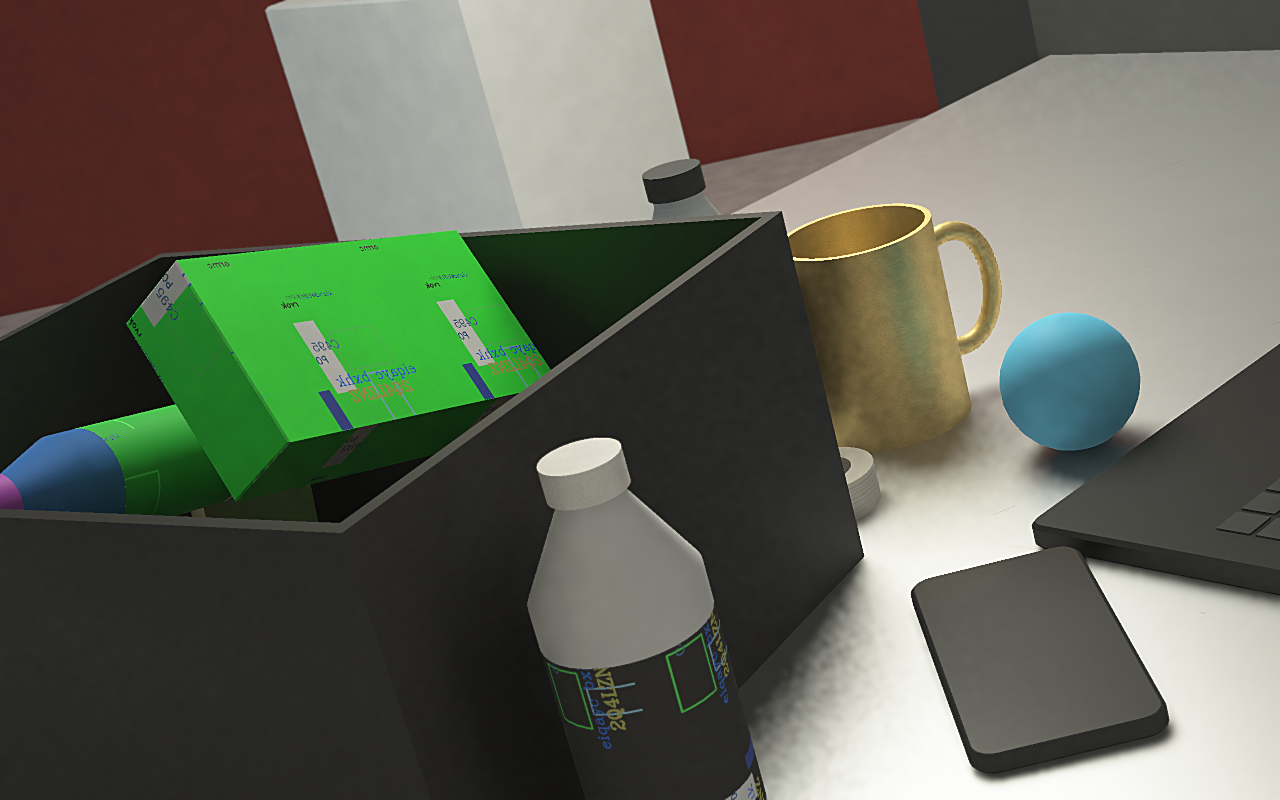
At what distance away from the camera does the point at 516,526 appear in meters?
0.74

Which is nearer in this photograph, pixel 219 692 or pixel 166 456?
pixel 219 692

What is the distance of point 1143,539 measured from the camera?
867 millimetres

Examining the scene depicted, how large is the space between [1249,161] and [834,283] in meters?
0.45

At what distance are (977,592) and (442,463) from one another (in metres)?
0.27

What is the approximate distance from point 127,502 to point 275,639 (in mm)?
221

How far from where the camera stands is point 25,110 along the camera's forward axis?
468.0cm

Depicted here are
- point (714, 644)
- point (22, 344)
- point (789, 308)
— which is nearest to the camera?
point (714, 644)

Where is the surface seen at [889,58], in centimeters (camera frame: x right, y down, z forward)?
(53.3, -73.0, 438.4)

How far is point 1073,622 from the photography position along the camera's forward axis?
0.82 metres

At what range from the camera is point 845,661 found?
860 millimetres

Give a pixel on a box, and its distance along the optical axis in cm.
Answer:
(332, 355), 86.0 cm

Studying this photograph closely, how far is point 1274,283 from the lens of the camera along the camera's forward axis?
44.65 inches

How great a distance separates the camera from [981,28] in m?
2.18

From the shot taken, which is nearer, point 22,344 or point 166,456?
point 166,456

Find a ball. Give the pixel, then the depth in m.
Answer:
[1069, 381], 0.958 m

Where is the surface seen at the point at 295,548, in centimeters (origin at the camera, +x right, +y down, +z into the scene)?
(-11.5, 5.0, 68.5)

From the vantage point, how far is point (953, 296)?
1.25 metres

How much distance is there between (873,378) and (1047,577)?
0.20 m
